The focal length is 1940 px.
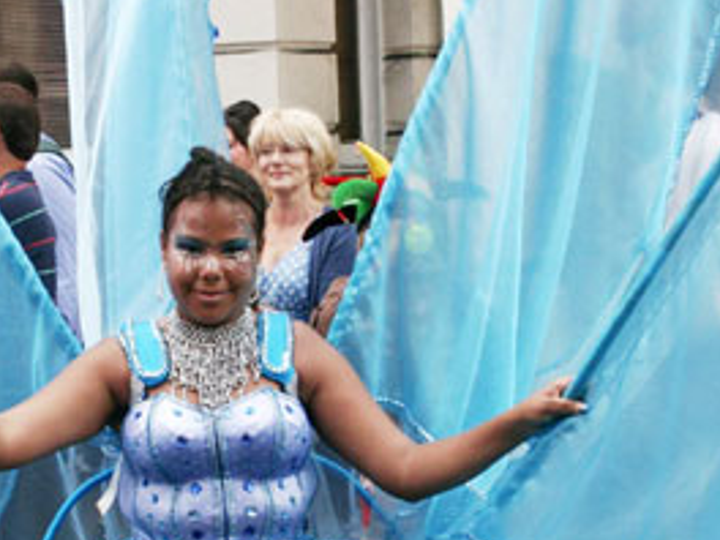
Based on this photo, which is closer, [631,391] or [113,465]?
[631,391]

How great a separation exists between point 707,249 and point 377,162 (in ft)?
9.24

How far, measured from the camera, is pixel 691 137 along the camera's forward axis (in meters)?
3.54

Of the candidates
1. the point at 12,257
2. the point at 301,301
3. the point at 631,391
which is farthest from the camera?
the point at 301,301

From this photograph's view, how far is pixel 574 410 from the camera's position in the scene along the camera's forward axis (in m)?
3.26

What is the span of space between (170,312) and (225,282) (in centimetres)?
42

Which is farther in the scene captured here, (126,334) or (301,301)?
(301,301)

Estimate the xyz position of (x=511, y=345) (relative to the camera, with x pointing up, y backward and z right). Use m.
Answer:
(-0.14, -3.66, 0.28)

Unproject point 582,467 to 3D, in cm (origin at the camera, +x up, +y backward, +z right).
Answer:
(-34, -333, 38)

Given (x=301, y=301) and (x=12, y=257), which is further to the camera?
(x=301, y=301)

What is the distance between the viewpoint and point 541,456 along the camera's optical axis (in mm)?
3400

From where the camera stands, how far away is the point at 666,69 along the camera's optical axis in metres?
3.55

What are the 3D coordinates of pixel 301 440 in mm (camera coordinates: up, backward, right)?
(-304, -3461, -105)

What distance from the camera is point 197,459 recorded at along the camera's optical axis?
3.39 meters

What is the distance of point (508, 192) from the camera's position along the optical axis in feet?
12.1

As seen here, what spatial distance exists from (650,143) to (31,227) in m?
1.95

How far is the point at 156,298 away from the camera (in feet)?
13.4

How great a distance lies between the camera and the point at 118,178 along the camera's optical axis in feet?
13.5

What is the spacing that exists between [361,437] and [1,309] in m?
0.81

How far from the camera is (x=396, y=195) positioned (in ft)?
12.6

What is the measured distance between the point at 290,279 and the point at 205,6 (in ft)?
2.28

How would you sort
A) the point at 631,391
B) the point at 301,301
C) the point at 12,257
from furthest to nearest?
the point at 301,301, the point at 12,257, the point at 631,391

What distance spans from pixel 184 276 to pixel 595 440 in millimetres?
774
